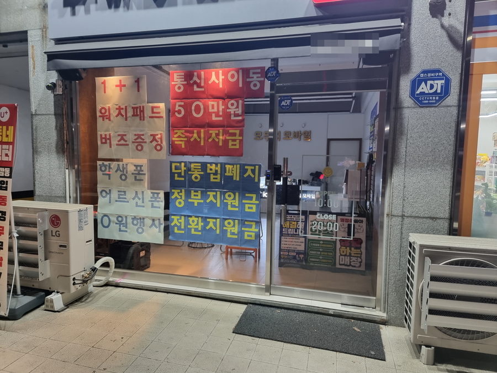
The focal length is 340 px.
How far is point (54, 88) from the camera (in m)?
3.60
